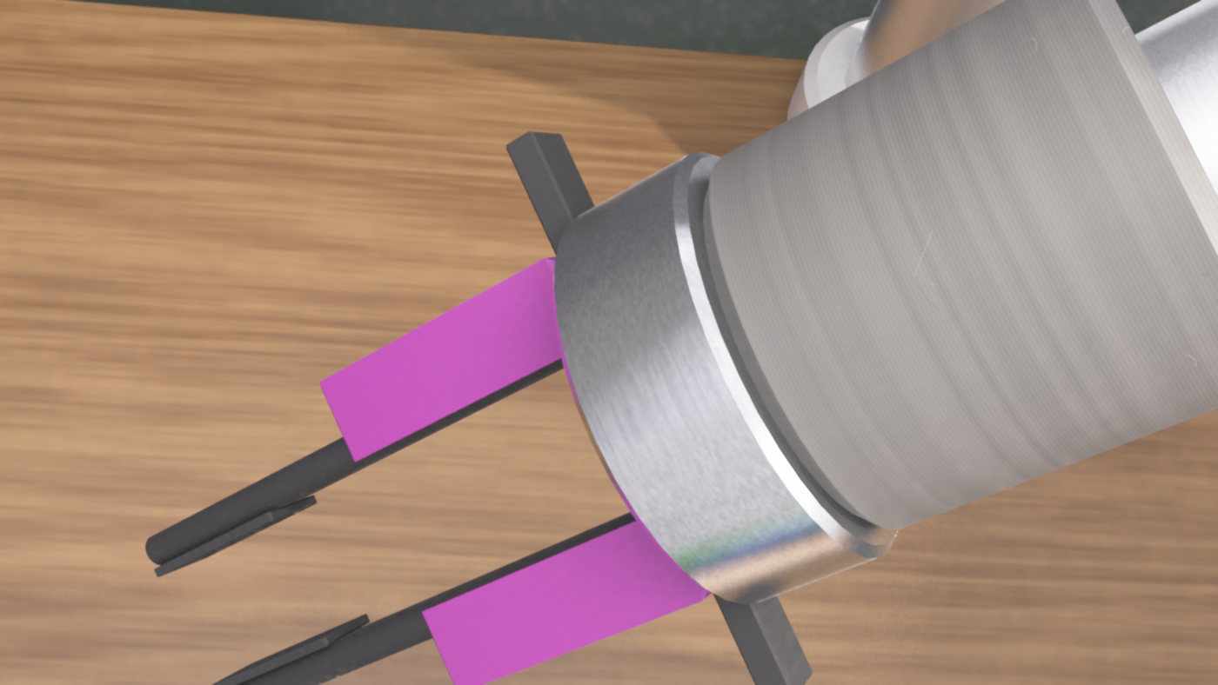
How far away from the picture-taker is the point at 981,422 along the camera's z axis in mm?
170

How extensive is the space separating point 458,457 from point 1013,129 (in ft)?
0.961

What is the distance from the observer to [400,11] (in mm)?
560

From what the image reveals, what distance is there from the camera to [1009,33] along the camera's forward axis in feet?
0.552

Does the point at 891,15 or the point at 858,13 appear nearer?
the point at 891,15

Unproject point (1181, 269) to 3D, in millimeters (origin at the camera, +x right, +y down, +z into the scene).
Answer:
(71, -9, 153)

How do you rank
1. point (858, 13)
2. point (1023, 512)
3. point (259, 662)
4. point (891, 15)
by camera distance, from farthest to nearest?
point (858, 13)
point (1023, 512)
point (891, 15)
point (259, 662)

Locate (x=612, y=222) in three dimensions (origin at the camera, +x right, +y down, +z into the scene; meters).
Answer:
(0.000, -0.019, 0.194)

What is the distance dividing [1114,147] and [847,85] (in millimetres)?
313

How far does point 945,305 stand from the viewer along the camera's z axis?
16.4 cm

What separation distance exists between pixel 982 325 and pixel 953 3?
0.254 metres

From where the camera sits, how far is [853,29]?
18.49 inches

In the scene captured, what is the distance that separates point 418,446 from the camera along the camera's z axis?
42.6 centimetres

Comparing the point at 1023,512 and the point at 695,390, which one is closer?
the point at 695,390

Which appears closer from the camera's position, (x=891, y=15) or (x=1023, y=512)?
(x=891, y=15)

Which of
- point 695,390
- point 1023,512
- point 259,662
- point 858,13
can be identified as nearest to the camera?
point 695,390

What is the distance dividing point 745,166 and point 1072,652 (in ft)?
0.989

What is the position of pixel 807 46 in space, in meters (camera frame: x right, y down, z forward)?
(0.092, -0.138, 0.577)

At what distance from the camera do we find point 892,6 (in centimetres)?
41.0

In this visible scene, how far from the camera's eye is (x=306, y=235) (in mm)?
452

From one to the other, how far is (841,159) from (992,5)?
0.243m

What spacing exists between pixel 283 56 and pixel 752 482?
1.183 feet

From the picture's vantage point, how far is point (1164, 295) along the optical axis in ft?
0.510
